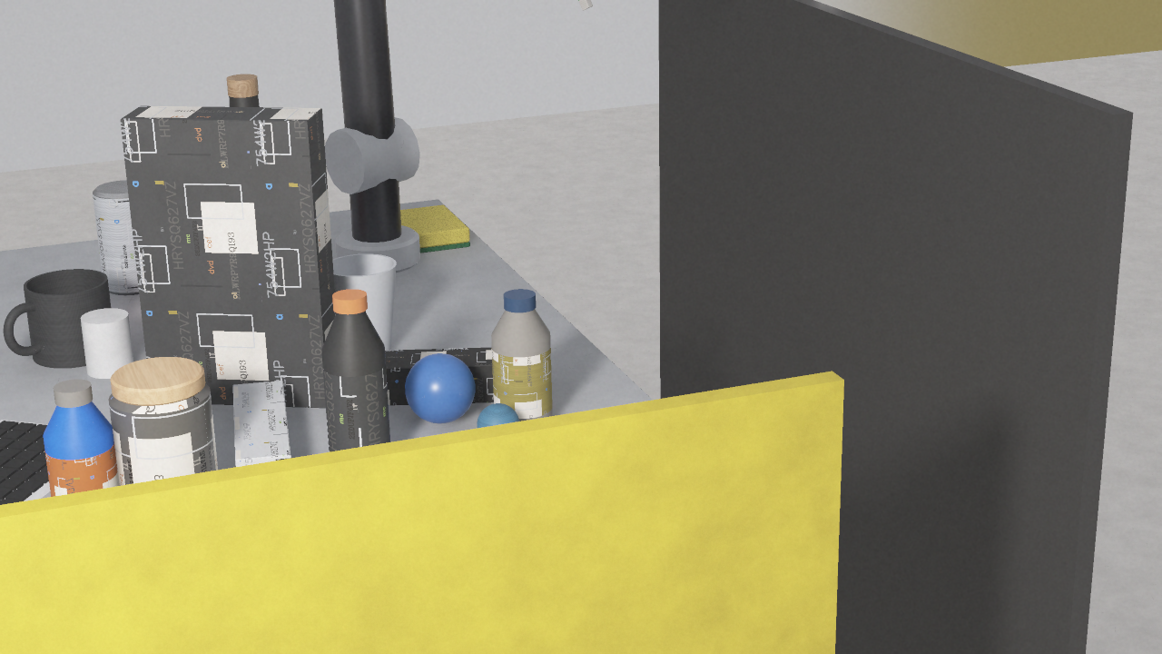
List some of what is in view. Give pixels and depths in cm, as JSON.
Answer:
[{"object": "mug", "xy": [58, 315], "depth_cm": 187.0}, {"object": "bottle", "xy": [522, 358], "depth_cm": 168.3}]

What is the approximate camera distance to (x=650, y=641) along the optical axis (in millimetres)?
1425

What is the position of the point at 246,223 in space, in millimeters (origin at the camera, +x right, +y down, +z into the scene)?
(-316, -97, 1718)

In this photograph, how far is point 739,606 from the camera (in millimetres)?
1443

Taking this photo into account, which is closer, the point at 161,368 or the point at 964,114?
the point at 161,368

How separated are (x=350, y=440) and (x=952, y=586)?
706 millimetres

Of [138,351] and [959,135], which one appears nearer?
[959,135]

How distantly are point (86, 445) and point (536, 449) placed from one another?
39.7 centimetres

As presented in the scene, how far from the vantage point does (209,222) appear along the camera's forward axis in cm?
172.3

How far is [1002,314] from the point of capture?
1.770 m

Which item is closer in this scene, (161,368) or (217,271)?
(161,368)

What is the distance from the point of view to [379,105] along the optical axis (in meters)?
2.110

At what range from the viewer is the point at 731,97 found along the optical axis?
7.553ft

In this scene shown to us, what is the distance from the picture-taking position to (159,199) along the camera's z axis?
1721 mm

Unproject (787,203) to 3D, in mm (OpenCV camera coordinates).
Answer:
(249, -148, 2190)

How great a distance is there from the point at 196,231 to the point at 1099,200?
832 millimetres

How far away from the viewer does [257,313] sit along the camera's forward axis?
174.9 cm

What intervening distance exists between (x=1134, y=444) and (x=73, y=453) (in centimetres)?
284.0
